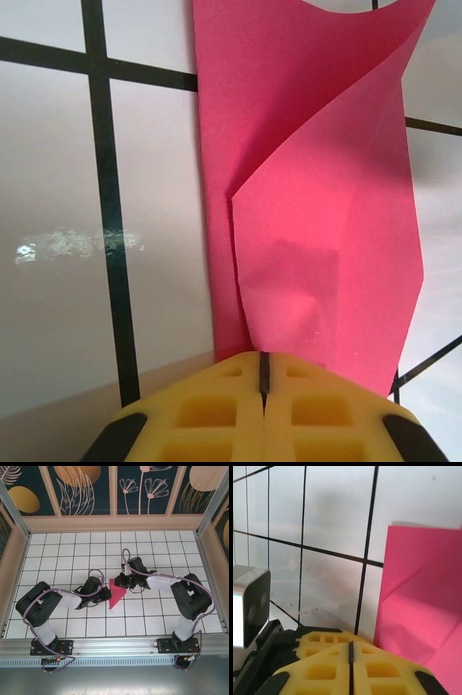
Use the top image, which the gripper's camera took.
Question: Roughly how far is the tiled table at (39, 192) from the partly folded pink sheet at (318, 240) in the actual scene in m?
Answer: ~0.07 metres

Question: Tell me the distance from the camera to the tiled table at (39, 192). Use m.
Answer: ~0.07 metres

Question: How far from the camera would you say the partly folded pink sheet at (318, 240) is in m?
Answer: ~0.11 metres

Question: Let me know the depth of the spot at (312, 138). Use m.
Answer: ~0.11 metres

Question: I want to know how far the spot at (126, 400) is from the camera. Use m.
Answer: ~0.08 metres

Question: Compare the depth of the spot at (385, 129) and the spot at (210, 56). Which is farther?
Answer: the spot at (385, 129)

Question: What's the z-distance of the spot at (122, 168) from the camera in m?
Answer: ~0.08 metres

Question: From where this photo was taken, how far away is the spot at (209, 32) in m?
Answer: ~0.09 metres

